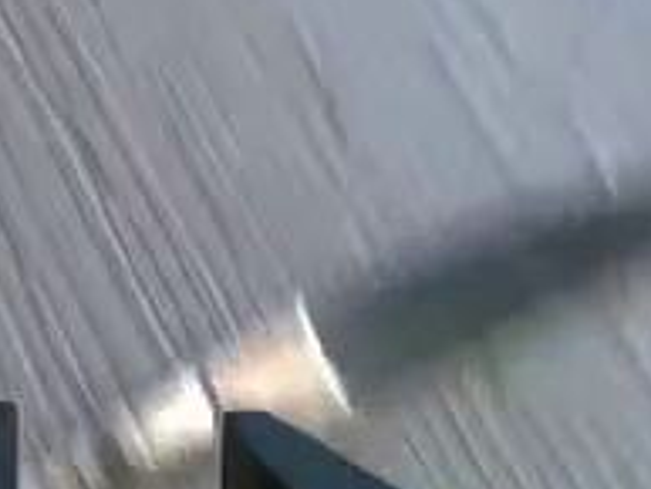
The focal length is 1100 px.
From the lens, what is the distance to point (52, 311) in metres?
0.204

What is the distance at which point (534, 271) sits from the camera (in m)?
0.212

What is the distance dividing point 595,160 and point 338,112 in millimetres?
46

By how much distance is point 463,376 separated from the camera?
0.206 meters

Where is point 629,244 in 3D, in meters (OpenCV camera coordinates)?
(0.051, 0.000, 0.214)

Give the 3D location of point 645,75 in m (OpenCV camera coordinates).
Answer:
(0.055, -0.031, 0.222)

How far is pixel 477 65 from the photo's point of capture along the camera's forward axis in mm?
221

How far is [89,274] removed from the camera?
206 millimetres

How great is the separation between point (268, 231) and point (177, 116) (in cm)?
2.9

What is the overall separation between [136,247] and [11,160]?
0.031 meters

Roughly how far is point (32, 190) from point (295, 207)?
0.167 feet

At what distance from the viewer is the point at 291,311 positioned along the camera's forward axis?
0.679 ft

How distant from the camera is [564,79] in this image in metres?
0.221

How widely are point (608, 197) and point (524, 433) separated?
0.149 feet

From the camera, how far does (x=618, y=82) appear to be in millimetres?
222

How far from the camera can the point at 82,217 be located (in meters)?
0.209

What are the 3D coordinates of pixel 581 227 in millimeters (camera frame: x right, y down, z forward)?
(43, -3, 214)
